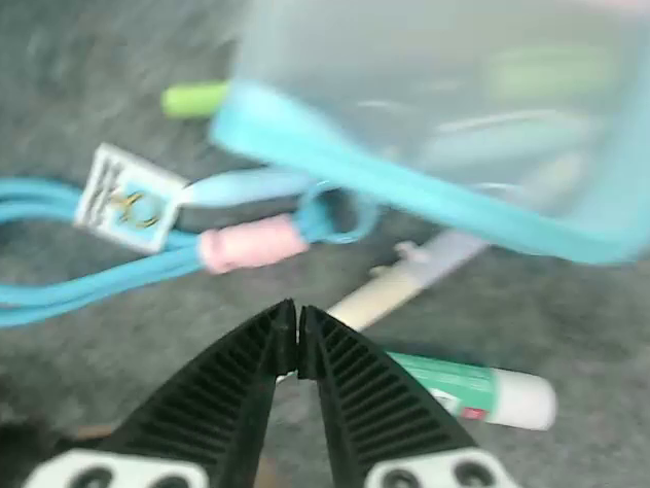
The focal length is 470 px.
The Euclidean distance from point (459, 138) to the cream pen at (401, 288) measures 5.6 centimeters.
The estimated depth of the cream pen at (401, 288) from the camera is 17.0 centimeters.
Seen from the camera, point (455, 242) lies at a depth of 16.9 centimeters.
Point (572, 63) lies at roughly 15.4 centimeters from the camera.
